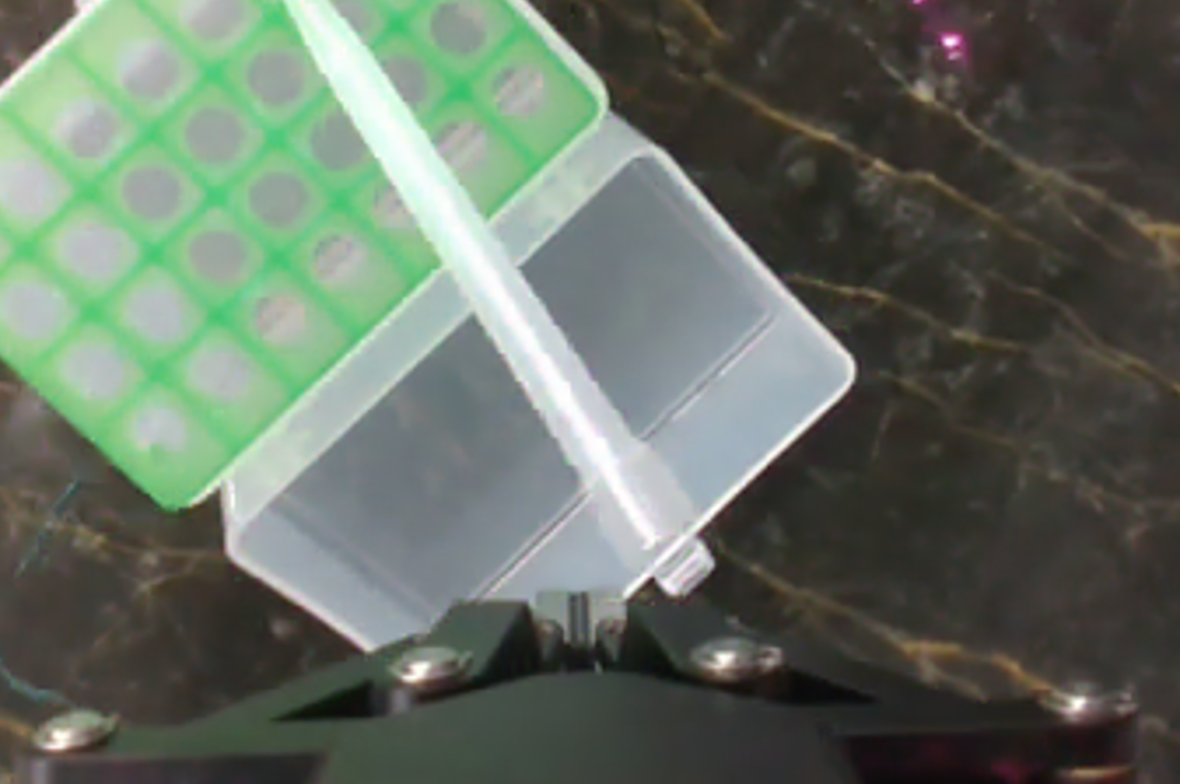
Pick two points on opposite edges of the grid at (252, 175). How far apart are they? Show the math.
Real span ≈ 8.5 cm
Edges: (91, 5), (387, 317)
Apparent span = √((387 − 91)² + (317 − 5)²) = 430 px
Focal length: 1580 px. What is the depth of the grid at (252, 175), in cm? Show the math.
Depth = focal length × real span ÷ apparent span = 1580 × 8.5 ÷ 430 = 31.2 cm
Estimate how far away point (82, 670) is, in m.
0.457
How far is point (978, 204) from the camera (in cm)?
47.0
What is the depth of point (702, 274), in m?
0.460
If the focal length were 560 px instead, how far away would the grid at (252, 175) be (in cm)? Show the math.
Depth = focal length × real span ÷ apparent span = 560 × 8.5 ÷ 430 = 11.1 cm
